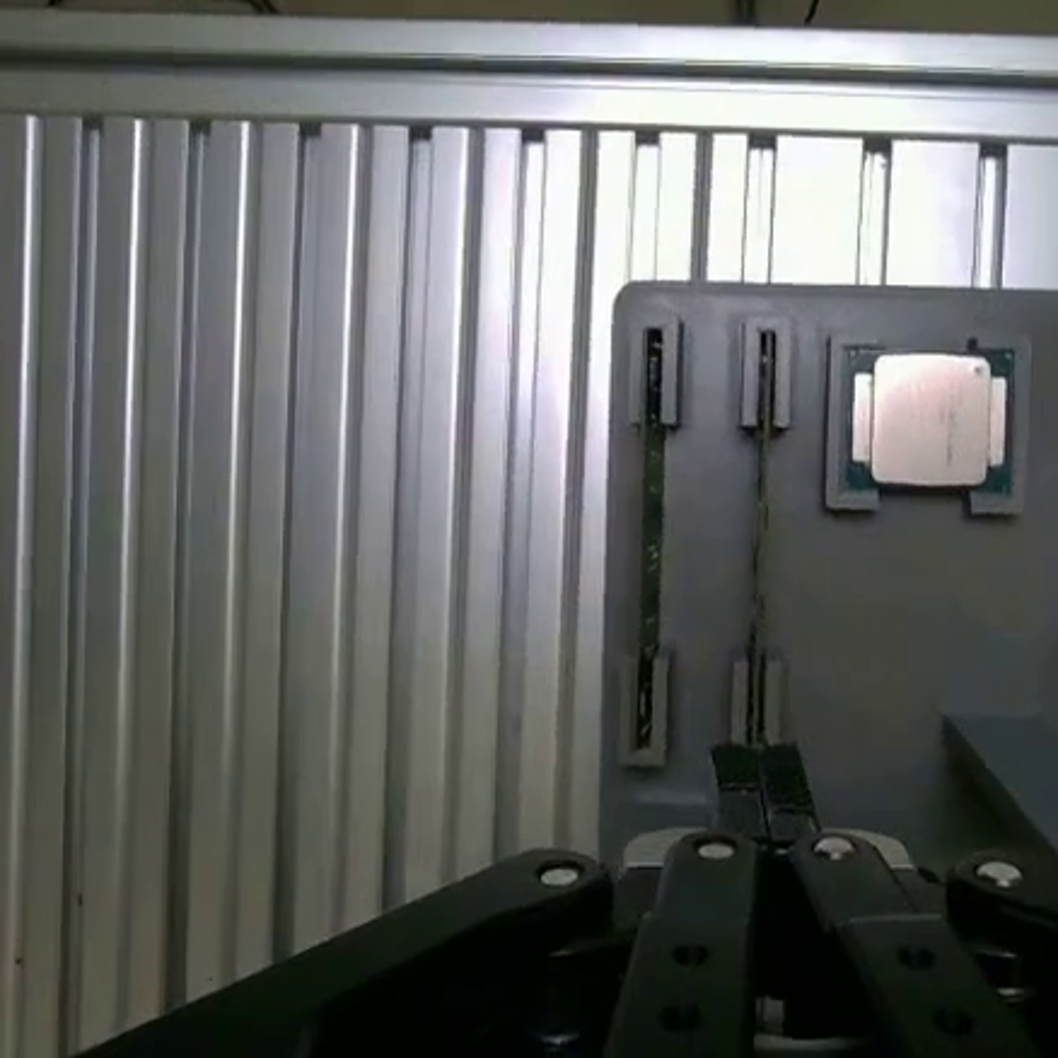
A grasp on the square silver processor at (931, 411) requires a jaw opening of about 0.039 m.
